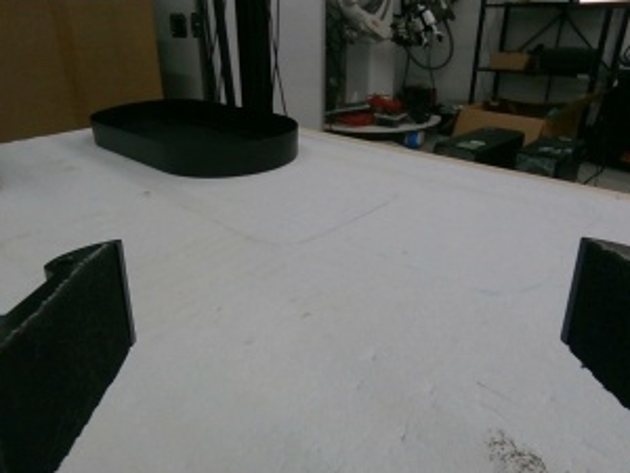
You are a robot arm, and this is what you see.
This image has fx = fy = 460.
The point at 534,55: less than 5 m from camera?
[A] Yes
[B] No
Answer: A
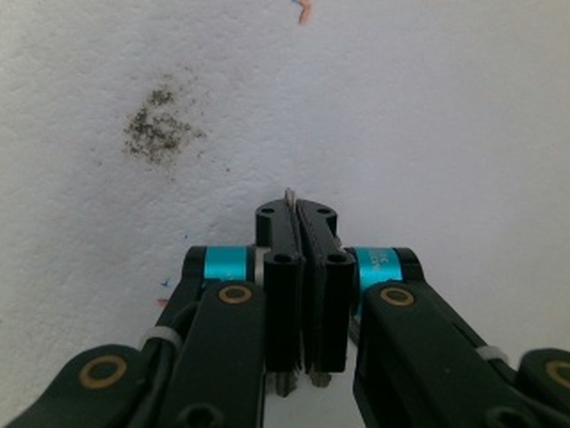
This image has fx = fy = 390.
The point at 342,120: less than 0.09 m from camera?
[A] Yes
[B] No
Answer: B
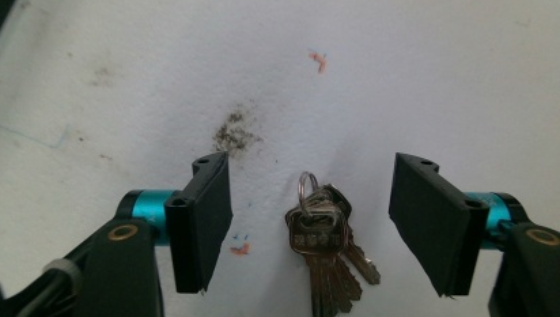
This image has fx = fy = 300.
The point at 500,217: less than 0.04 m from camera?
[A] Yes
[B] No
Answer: B
